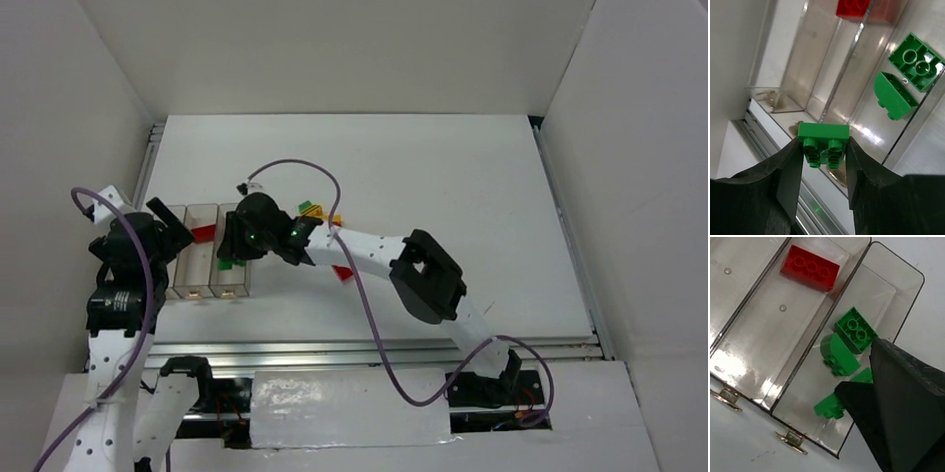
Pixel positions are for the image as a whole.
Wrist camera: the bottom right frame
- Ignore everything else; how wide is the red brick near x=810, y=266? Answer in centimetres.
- 4 centimetres wide.
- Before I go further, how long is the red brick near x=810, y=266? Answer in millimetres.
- That's around 65 millimetres.
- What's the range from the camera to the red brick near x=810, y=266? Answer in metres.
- Around 0.40 metres.
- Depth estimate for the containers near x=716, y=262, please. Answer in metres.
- It's about 0.39 metres away.
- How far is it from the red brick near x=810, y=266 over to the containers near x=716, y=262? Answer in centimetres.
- 11 centimetres or so.
